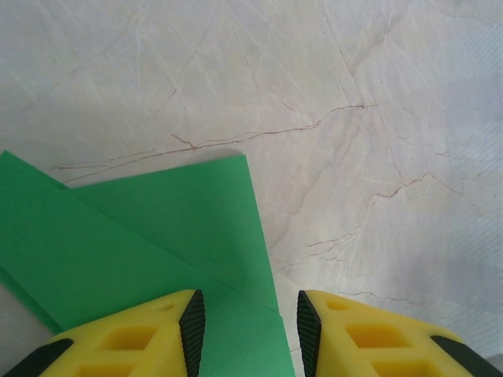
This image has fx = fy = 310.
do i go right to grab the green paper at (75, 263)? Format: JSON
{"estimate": false}

